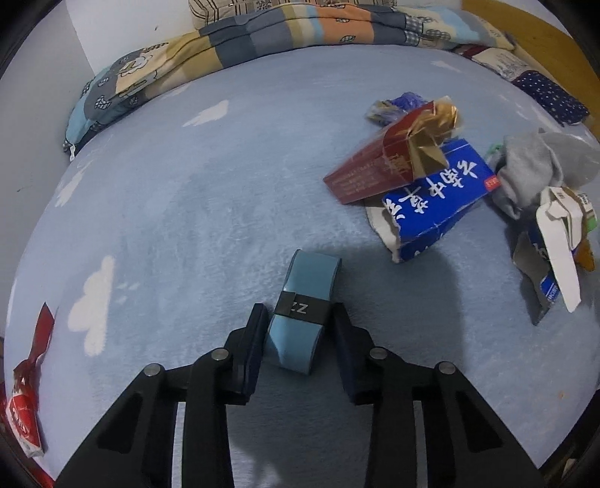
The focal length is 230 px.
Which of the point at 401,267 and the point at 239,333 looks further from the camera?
the point at 401,267

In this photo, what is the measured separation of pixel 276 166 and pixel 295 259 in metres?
0.100

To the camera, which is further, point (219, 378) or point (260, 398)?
point (260, 398)

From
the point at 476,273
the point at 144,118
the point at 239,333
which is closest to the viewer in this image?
the point at 239,333

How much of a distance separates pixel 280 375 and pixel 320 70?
452 mm

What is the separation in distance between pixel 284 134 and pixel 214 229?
12.2cm

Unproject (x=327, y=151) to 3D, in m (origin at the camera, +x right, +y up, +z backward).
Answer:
(0.024, 0.084, -0.185)

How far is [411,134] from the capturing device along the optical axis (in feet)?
0.267

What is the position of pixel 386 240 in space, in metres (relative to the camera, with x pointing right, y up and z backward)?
(0.053, 0.006, -0.133)

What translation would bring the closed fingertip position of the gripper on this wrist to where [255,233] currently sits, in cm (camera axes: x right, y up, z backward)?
(-2.9, 4.6, -2.1)

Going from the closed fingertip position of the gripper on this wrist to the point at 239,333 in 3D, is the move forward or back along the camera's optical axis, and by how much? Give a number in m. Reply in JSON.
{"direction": "back", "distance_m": 0.037}

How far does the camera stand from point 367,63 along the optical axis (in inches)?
13.33

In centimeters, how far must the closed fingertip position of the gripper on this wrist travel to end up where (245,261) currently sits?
4.4

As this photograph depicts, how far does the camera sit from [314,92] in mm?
264

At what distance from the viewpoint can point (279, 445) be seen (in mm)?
85

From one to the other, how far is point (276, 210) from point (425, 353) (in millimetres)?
130

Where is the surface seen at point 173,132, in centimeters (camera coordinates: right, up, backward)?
(-18.8, 17.4, -27.3)

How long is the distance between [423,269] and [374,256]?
0.103 ft

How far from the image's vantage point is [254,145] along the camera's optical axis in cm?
20.7

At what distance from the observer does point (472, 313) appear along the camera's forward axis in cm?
10.2

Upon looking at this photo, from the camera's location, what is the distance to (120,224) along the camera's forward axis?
0.612ft

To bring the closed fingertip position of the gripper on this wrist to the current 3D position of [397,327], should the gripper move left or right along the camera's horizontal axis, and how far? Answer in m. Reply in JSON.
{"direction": "right", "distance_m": 0.052}

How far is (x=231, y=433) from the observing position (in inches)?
3.54

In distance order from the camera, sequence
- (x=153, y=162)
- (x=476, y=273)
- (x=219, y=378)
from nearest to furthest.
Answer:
(x=219, y=378) → (x=476, y=273) → (x=153, y=162)

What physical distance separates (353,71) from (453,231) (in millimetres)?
354

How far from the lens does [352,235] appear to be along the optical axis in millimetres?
139

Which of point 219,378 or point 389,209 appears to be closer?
point 219,378
